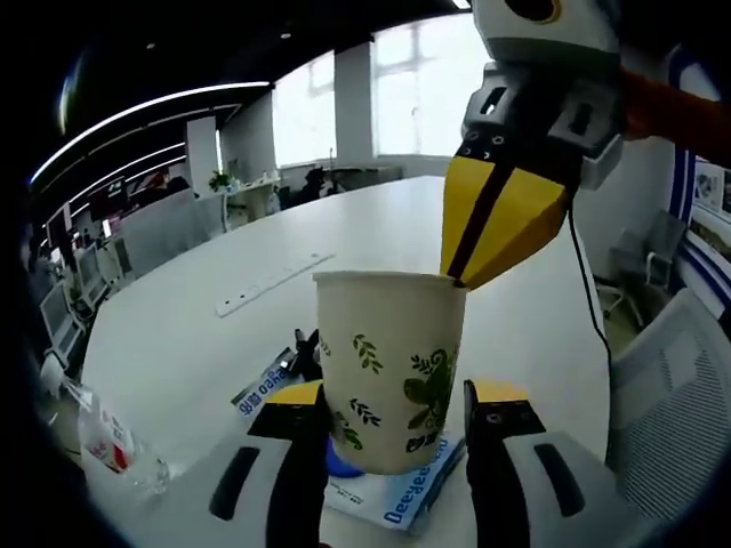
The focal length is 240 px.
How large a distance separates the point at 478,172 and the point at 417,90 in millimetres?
2801

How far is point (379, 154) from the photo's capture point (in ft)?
8.481

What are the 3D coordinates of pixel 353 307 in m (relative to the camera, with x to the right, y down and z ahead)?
(-0.011, 0.008, 0.072)

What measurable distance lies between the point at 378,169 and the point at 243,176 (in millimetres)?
4026

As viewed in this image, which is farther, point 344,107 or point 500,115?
point 344,107

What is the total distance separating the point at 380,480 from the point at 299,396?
13.1cm

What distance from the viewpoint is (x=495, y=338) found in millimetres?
297

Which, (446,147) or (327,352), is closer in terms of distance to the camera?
(327,352)

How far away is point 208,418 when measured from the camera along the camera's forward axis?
0.607 feet

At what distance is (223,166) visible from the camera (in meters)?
4.510

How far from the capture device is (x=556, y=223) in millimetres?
69

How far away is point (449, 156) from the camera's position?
7.125ft

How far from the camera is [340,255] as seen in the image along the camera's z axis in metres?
0.540

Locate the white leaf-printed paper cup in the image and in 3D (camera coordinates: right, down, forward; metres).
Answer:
[388, 371], at (0.000, 0.028, 0.071)

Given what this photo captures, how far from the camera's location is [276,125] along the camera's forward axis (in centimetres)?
328.6

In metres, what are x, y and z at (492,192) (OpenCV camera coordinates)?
(0.038, -0.033, 0.079)

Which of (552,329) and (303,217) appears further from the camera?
(303,217)

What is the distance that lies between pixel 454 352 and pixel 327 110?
3696mm
